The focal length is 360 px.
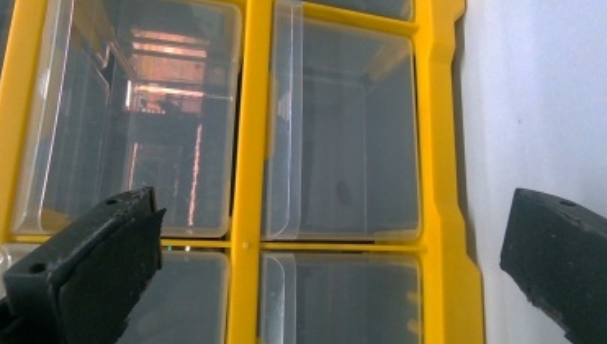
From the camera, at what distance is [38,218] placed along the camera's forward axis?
5.28 inches

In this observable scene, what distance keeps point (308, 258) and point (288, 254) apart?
0.53 inches

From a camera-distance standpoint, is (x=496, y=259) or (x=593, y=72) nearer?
(x=593, y=72)

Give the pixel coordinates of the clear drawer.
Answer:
[344, 128]

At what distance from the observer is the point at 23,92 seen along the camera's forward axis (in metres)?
0.14

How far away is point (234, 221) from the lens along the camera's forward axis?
154 mm

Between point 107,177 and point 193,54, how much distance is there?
6.9 cm

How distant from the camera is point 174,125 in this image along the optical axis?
0.16 metres

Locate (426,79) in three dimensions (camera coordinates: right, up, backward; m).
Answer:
(0.065, 0.049, -0.191)

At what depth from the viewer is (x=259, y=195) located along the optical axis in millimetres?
156

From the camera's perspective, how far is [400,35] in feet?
0.66

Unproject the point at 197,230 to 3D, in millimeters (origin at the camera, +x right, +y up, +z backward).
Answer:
(-46, -25, -154)

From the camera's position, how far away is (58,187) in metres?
0.14

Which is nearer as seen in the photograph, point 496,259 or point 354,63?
point 496,259

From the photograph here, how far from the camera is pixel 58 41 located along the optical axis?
0.15 meters

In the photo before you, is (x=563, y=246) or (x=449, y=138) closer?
(x=563, y=246)

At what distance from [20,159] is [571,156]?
0.704 ft

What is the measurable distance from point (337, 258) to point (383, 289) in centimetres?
2.8
